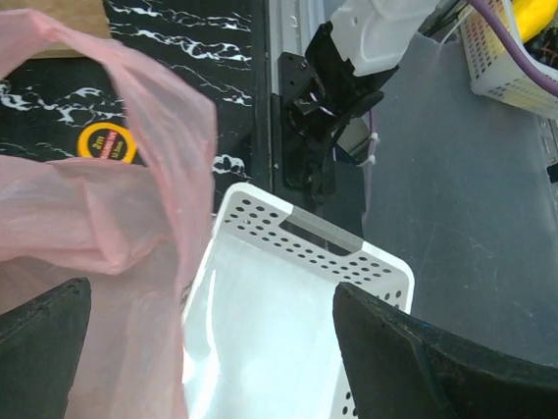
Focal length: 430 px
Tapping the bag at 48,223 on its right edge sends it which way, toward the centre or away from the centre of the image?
away from the centre
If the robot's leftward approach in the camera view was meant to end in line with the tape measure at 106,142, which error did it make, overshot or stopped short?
stopped short
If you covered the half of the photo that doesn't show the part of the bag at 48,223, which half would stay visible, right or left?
left
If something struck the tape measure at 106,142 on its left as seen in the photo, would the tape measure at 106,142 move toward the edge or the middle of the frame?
the middle
